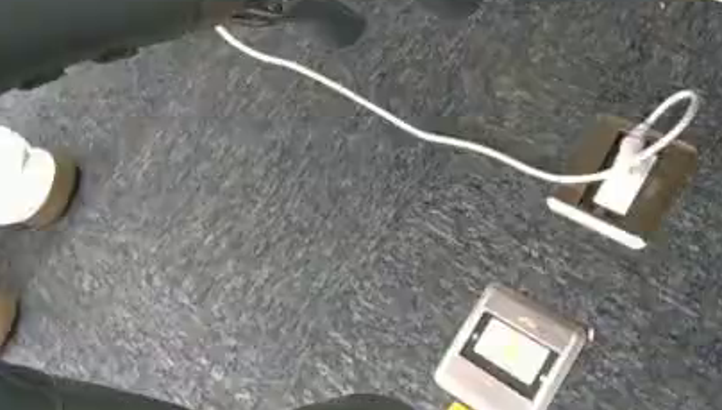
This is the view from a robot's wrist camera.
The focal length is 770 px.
Need to know if point <345, 124> is further from the camera than the floor socket plate @ <510, 360>. Answer: Yes
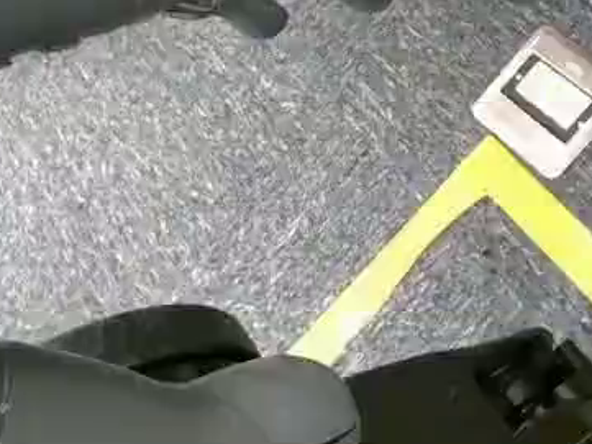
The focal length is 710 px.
Need to know if the metal floor socket @ <551, 100> is further from the camera than point <230, 215>. Answer: No
